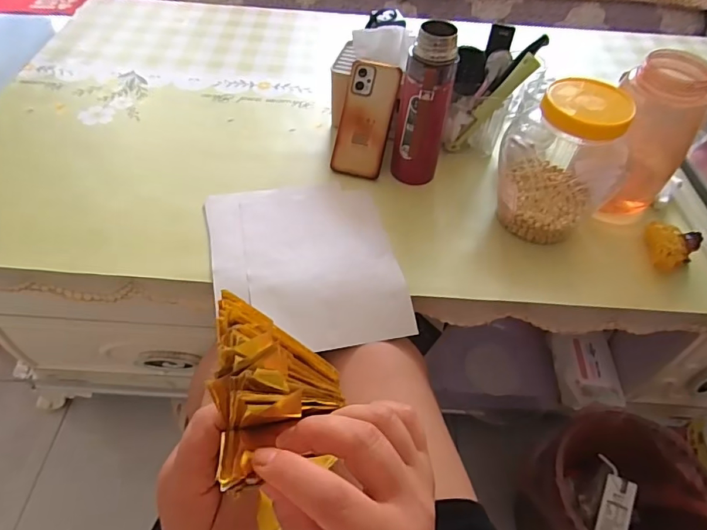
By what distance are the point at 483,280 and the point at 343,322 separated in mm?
202

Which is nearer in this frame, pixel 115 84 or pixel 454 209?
pixel 454 209

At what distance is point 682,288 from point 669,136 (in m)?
0.201

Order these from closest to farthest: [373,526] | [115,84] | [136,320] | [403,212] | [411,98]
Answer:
[373,526]
[411,98]
[403,212]
[136,320]
[115,84]

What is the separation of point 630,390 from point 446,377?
32.6cm

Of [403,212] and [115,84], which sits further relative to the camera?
[115,84]

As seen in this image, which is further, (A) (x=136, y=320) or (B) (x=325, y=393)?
(A) (x=136, y=320)

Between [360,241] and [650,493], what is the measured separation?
1.927ft

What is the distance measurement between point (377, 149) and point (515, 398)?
0.530 meters

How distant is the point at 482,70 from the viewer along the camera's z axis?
700mm

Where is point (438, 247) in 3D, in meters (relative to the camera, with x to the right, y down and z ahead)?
(0.117, -0.024, 0.645)

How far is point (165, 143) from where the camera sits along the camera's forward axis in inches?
29.48

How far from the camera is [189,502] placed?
11.21 inches

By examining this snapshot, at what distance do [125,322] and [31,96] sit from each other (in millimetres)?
424

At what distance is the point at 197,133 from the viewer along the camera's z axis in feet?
2.510

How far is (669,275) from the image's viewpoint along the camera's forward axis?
599 mm

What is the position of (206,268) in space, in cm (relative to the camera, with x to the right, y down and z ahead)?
(-18.5, 0.4, 58.3)

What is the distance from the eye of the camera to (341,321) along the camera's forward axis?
54.2 centimetres

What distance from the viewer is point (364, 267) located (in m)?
0.584

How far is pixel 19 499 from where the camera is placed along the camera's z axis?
33.83 inches

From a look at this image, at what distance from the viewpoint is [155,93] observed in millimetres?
827

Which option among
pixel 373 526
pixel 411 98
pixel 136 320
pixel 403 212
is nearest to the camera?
pixel 373 526

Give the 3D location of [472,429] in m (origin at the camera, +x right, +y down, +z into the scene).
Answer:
(0.232, 0.322, 0.910)
